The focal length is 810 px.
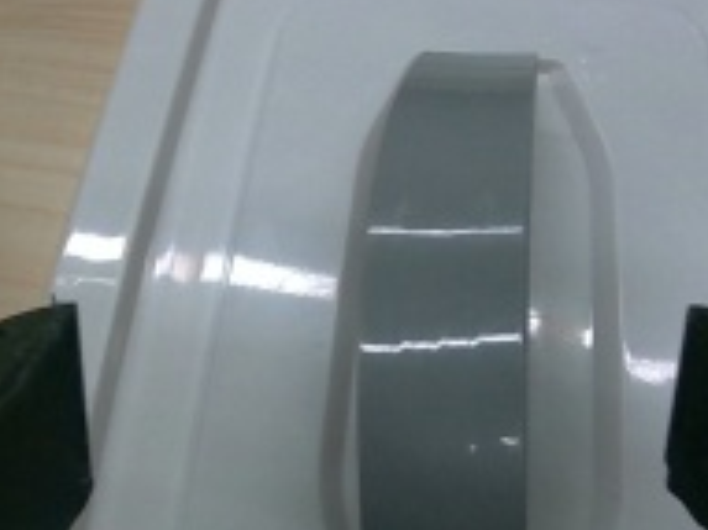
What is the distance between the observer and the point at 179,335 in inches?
6.60

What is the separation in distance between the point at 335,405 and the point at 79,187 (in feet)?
0.251

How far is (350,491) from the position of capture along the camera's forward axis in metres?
0.151

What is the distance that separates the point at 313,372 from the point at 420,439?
4.7 centimetres

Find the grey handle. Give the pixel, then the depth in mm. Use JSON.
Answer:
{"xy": [450, 353], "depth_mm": 123}

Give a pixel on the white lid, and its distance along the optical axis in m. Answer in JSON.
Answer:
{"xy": [265, 94], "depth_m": 0.195}

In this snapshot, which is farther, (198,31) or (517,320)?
(198,31)

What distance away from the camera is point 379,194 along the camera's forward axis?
0.135 m

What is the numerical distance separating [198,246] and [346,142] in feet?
0.138

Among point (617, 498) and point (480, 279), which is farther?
point (617, 498)

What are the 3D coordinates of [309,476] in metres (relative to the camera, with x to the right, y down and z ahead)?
(-0.009, 0.041, 0.154)

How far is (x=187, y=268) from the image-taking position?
0.573 ft

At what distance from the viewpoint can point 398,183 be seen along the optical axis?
0.136m

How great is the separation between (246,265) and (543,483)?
7.5cm

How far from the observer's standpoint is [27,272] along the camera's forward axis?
0.176m

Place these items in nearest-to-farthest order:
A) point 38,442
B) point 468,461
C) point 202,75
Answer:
point 38,442 → point 468,461 → point 202,75

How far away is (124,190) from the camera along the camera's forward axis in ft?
0.586

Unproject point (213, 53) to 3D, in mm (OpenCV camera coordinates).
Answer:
(-35, -52, 200)

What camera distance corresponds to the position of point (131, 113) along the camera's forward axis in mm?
187
